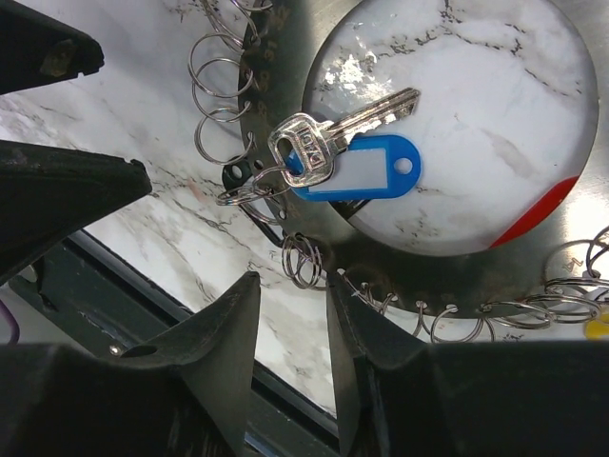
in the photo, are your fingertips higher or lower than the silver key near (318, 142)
Lower
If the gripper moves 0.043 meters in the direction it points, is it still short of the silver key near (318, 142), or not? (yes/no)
No
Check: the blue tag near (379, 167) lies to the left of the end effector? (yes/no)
No
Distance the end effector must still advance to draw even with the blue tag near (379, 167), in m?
Around 0.020 meters
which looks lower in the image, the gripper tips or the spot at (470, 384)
The spot at (470, 384)
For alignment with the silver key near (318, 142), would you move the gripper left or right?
Right
